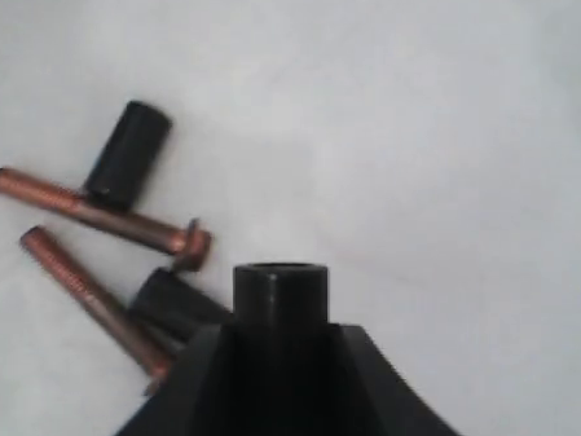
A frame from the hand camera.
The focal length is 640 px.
Measured from the camera, the closer of the surface at (45, 194) and the black sleeve seen at (284, 295) is the black sleeve seen at (284, 295).
Relative to the camera, the surface at (262, 181) sits at a depth of 29.0 centimeters.
Given the surface at (515, 84) and the surface at (54, 307), the farther one from the lens is the surface at (515, 84).
Along the camera's viewing axis, the surface at (35, 399) is 23.7 centimeters out.
Measured point to point, the black sleeve seen at (284, 295) and the surface at (439, 52) are 26.8 centimeters apart.
The surface at (115, 113) has a depth from the camera of 26.9 centimeters.
